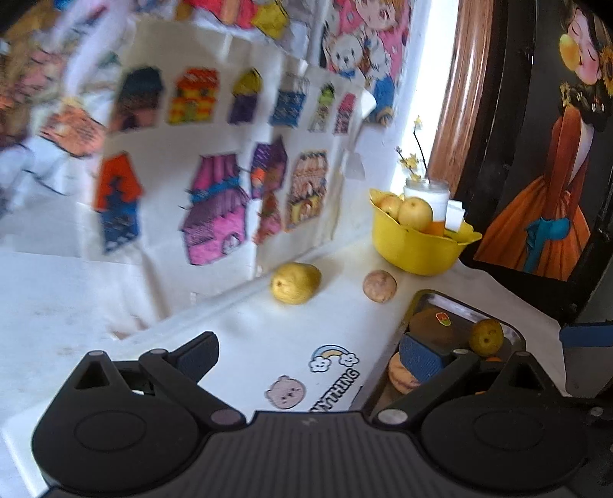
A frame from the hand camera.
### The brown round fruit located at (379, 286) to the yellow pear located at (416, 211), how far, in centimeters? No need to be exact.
About 12cm.

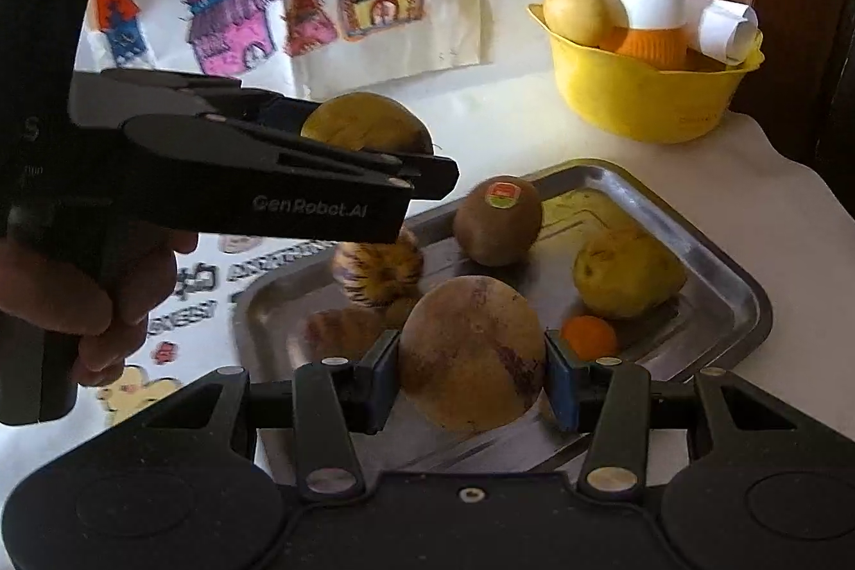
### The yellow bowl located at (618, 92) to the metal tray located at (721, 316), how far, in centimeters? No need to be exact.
About 19cm.

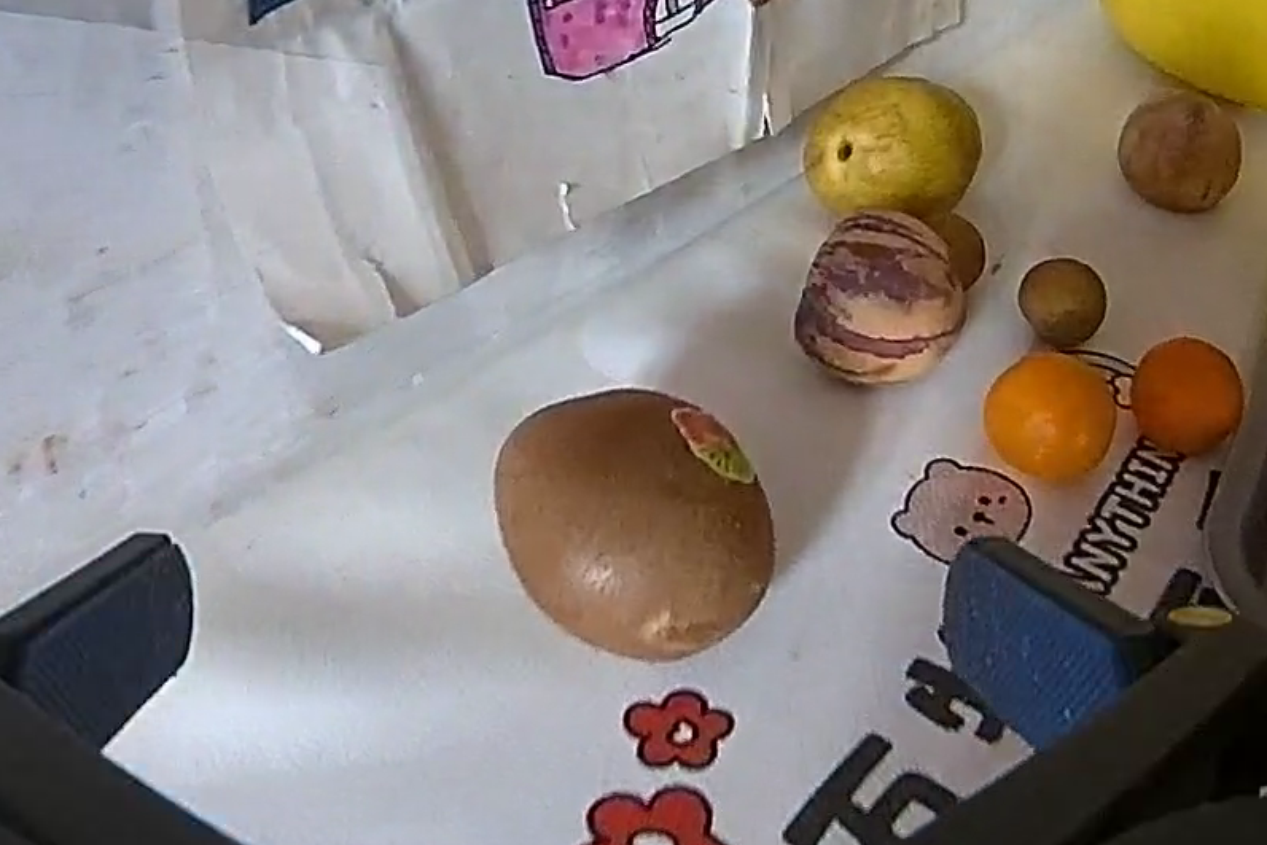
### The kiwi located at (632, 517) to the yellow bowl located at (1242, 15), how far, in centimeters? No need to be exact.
About 38cm.

